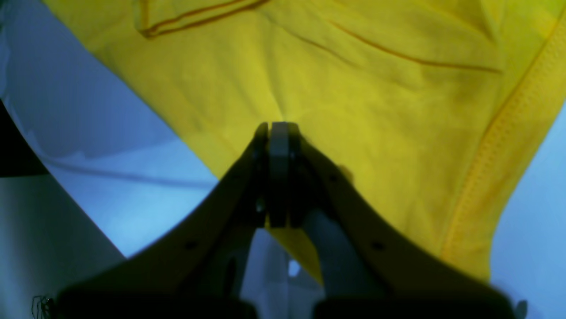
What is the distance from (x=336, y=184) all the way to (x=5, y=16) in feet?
0.902

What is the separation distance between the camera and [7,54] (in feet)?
0.595

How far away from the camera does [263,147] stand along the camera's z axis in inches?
3.90

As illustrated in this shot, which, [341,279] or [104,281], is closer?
[104,281]

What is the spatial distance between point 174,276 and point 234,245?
2.4 centimetres

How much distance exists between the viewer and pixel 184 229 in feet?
0.202

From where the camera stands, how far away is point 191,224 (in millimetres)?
63

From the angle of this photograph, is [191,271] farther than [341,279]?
No

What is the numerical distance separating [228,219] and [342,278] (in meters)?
0.036

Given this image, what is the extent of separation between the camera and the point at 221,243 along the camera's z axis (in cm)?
6.0

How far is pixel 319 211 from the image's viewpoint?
0.081m

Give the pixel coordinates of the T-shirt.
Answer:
[353,88]

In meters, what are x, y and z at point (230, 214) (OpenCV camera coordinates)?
(-0.015, 0.015, 0.067)

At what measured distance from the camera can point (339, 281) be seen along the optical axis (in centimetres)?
7.1

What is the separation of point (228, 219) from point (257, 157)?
32mm

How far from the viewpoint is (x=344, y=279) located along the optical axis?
0.067 m

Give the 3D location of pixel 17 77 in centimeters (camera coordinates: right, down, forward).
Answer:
(-20.6, -6.3, 18.3)
